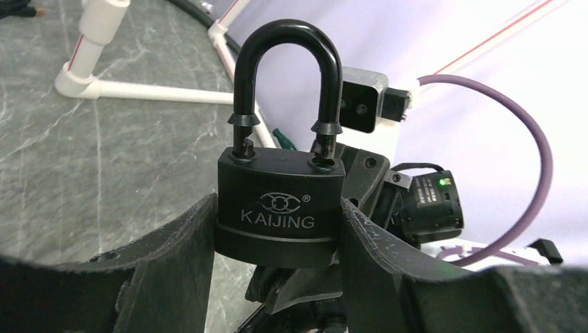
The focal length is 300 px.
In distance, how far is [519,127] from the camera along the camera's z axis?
0.550 meters

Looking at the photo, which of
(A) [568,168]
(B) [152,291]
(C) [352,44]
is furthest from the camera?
(C) [352,44]

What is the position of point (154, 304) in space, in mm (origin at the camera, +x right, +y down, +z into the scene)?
(-33, 33, 72)

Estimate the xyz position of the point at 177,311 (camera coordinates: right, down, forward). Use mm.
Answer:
(-33, 42, 86)

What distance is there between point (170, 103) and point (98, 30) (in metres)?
0.222

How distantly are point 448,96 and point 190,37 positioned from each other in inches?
22.60

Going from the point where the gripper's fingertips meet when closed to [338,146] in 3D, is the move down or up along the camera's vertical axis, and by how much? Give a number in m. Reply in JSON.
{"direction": "up", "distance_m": 0.033}

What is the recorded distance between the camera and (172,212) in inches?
17.97

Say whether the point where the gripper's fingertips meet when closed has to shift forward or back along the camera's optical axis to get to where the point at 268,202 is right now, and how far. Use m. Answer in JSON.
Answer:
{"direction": "back", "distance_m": 0.030}

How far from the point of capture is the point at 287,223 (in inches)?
4.83

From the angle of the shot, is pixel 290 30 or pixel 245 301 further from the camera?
pixel 245 301

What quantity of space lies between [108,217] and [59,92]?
0.183 meters

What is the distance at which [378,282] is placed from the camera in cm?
7.5

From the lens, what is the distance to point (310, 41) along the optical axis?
0.106m

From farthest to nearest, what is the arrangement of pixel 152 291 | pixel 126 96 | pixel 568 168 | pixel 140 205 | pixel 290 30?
pixel 568 168 > pixel 126 96 > pixel 140 205 > pixel 290 30 > pixel 152 291

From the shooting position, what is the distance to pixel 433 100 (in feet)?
2.004

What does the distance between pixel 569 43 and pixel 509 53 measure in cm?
8.0

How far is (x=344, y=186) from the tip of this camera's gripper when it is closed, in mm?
65

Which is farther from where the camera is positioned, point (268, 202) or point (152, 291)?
point (268, 202)

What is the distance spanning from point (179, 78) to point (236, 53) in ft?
0.746

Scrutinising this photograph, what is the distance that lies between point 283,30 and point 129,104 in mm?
463

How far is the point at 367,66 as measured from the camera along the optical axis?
25.98 inches

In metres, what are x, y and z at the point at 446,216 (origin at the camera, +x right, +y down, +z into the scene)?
(0.133, 0.042, 0.259)

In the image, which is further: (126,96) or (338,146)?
(126,96)

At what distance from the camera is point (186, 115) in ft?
1.855

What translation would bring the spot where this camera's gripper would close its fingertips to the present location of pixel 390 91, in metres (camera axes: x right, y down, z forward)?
(0.078, -0.074, 0.070)

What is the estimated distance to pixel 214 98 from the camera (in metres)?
0.624
